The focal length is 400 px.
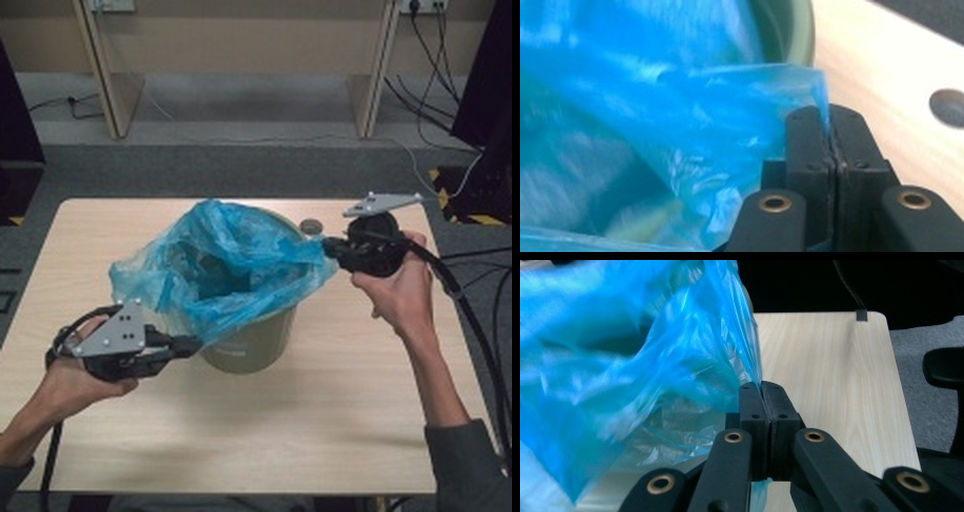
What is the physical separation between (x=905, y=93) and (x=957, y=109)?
52mm

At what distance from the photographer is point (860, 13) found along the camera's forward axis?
448 millimetres

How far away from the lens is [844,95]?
382 mm

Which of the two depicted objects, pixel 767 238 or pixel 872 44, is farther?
pixel 872 44

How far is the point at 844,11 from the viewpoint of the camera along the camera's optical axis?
0.451 metres

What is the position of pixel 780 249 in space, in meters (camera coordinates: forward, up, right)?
(0.058, -0.018, 0.006)

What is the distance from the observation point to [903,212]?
0.211 feet

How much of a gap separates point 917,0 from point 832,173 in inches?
61.58

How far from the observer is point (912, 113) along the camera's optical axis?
364 mm

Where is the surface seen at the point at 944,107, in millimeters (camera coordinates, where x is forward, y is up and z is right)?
(366, 17, 199)

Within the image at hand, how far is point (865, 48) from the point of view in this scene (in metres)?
0.415

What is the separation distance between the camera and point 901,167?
334mm

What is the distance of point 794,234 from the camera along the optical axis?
0.061 metres

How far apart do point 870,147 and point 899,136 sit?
292 millimetres

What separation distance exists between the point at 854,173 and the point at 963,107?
13.80 inches

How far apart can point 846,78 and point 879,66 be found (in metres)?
0.040

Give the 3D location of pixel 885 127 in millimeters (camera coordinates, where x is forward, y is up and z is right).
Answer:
(358, -2, 134)

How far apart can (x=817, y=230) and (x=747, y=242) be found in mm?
22

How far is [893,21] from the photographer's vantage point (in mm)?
438
